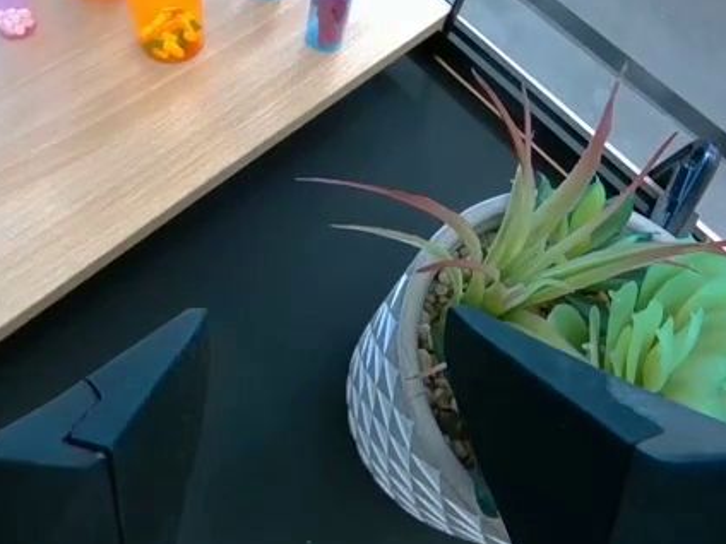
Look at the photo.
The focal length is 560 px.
> Would pulling the potted plant to the left bring it closer to the centre of the photo? Return JSON.
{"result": "yes"}
> Turning the camera which way, left or right, would fail to move the potted plant toward the centre of the frame? Return JSON.
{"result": "left"}
